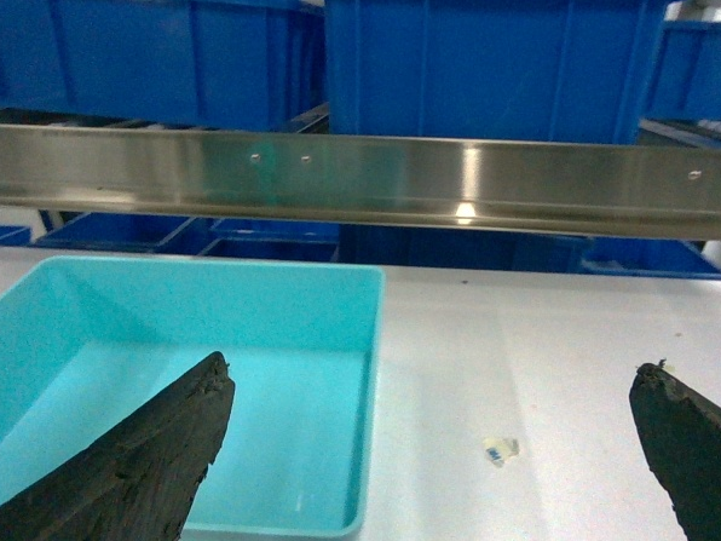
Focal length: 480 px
axial distance tip to the small pale scrap - 18.5 cm
tool-frame planar end effector move to the small pale scrap - 8.0 cm right; 25.6 cm down
